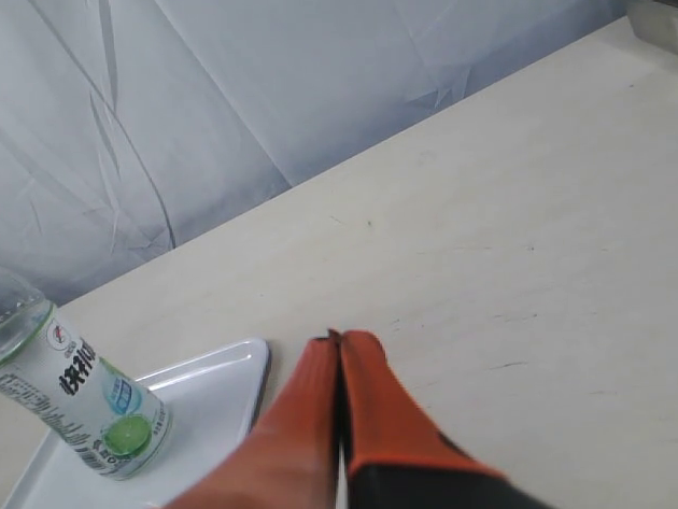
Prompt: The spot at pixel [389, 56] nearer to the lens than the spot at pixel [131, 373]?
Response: nope

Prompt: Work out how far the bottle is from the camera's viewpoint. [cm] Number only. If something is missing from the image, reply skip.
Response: 39.3

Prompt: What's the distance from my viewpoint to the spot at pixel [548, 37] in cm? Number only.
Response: 66.0

